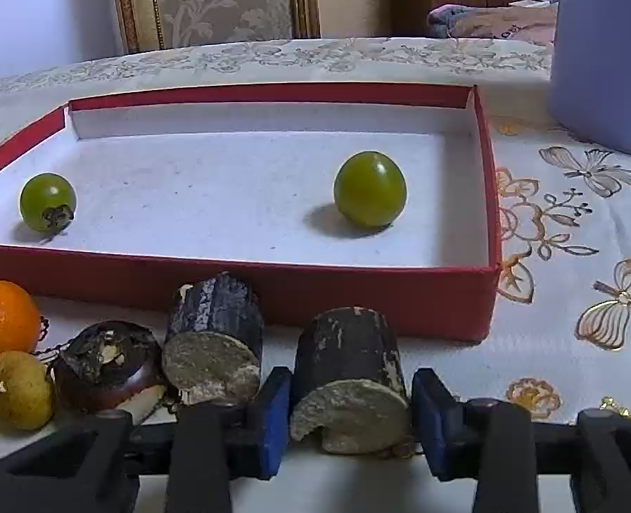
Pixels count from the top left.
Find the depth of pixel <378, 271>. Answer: 0.167 m
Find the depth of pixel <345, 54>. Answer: 0.520 m
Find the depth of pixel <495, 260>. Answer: 0.169 m
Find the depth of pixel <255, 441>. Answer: 0.093 m
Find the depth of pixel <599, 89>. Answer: 0.299 m
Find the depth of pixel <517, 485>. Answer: 0.065 m
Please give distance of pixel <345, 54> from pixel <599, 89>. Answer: 0.289 m
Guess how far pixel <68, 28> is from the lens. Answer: 0.873 m
